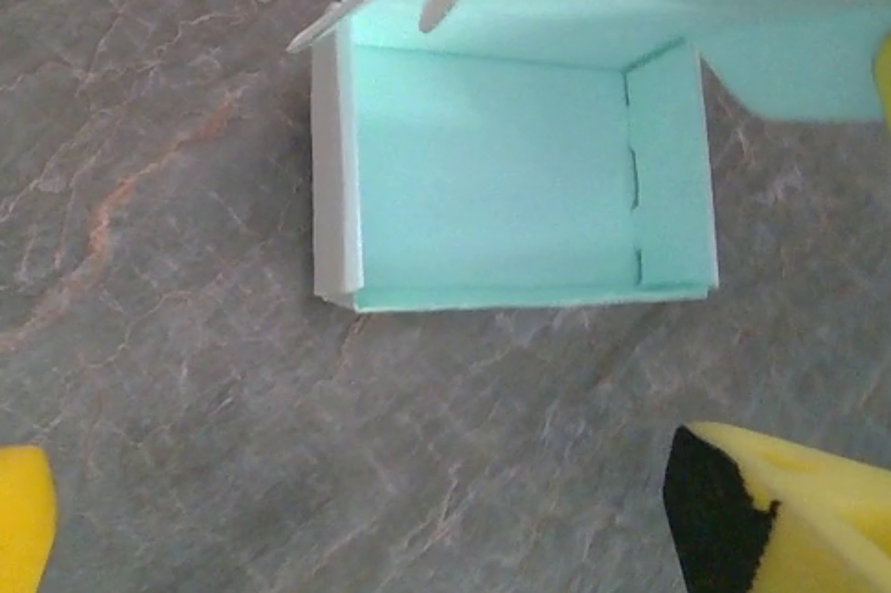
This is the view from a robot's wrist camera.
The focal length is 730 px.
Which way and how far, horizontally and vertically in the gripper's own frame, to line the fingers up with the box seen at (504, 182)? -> Right by 6.2 cm and down by 5.8 cm.
